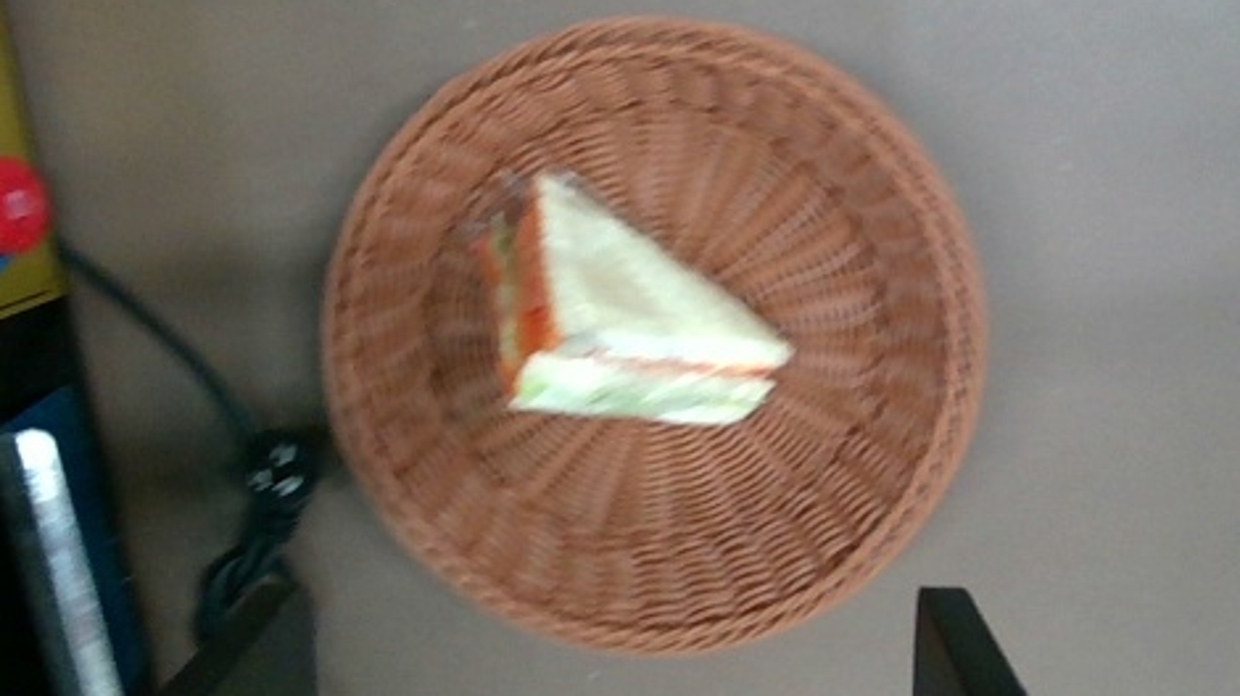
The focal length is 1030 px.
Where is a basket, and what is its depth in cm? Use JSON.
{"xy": [652, 565], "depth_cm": 51.5}
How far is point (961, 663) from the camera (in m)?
0.12
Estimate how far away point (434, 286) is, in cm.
49.5
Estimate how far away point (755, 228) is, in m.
0.49
